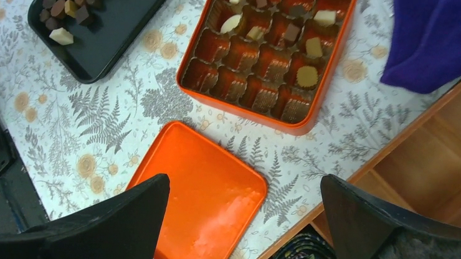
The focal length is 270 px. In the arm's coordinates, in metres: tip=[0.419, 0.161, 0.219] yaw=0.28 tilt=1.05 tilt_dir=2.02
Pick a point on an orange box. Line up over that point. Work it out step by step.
Orange box: at (237, 72)
Going straight down, the gripper lands at: (292, 184)
Error right in the picture ~ -0.062 m
Error up in the picture ~ 0.144 m
Picture right, in the arm's axes = (cos(yaw), sin(yaw)) = (cos(0.28), sin(0.28)) = (0.961, 0.276)
Picture up, in the arm's axes = (-sin(yaw), cos(yaw)) = (-0.276, 0.961)
Move = error right * picture right + error up * picture up = -0.062 * (0.961, 0.276) + 0.144 * (-0.276, 0.961) = (-0.099, 0.121) m
Target = tip + move = (0.419, 0.161) + (-0.099, 0.121) = (0.320, 0.282) m
Distance to move = sqrt((-0.099)**2 + 0.121**2) = 0.156 m
Lined up already (within 0.02 m)? 0.156 >= 0.02, so no
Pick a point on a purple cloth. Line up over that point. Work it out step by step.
Purple cloth: at (450, 35)
Going straight down, the gripper lands at: (292, 184)
Error right in the picture ~ 0.178 m
Error up in the picture ~ 0.155 m
Picture right, in the arm's axes = (cos(yaw), sin(yaw)) = (cos(0.28), sin(0.28)) = (0.961, 0.276)
Picture up, in the arm's axes = (-sin(yaw), cos(yaw)) = (-0.276, 0.961)
Move = error right * picture right + error up * picture up = 0.178 * (0.961, 0.276) + 0.155 * (-0.276, 0.961) = (0.128, 0.198) m
Target = tip + move = (0.419, 0.161) + (0.128, 0.198) = (0.547, 0.359) m
Distance to move = sqrt(0.128**2 + 0.198**2) = 0.236 m
Lined up already (within 0.02 m)? 0.236 >= 0.02, so no
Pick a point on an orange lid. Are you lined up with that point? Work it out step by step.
Orange lid: at (218, 188)
Going straight down, the gripper lands at: (292, 184)
Error right in the picture ~ -0.100 m
Error up in the picture ~ -0.005 m
Picture right, in the arm's axes = (cos(yaw), sin(yaw)) = (cos(0.28), sin(0.28)) = (0.961, 0.276)
Picture up, in the arm's axes = (-sin(yaw), cos(yaw)) = (-0.276, 0.961)
Move = error right * picture right + error up * picture up = -0.100 * (0.961, 0.276) + (-0.005) * (-0.276, 0.961) = (-0.095, -0.032) m
Target = tip + move = (0.419, 0.161) + (-0.095, -0.032) = (0.324, 0.129) m
Distance to move = sqrt((-0.095)**2 + (-0.032)**2) = 0.100 m
Lined up (within 0.02 m)? 0.100 >= 0.02, so no
